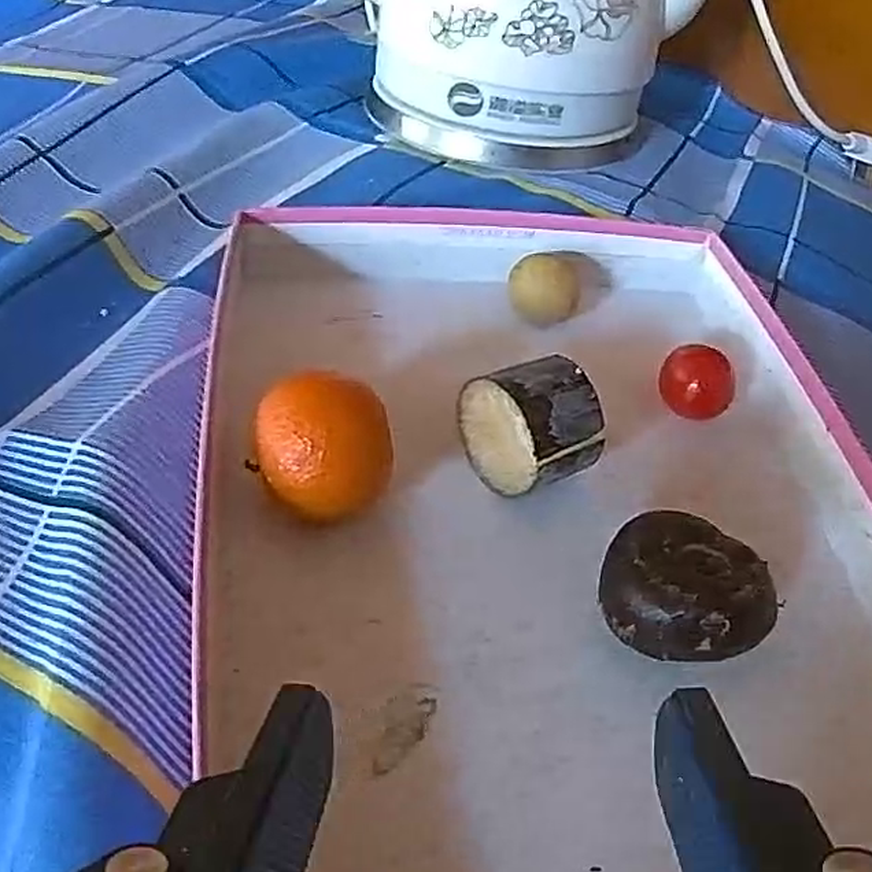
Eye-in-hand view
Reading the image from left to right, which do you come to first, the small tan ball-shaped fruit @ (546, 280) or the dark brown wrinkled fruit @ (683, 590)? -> the small tan ball-shaped fruit
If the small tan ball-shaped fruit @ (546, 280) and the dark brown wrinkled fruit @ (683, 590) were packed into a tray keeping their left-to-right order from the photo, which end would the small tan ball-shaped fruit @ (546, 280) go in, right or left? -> left
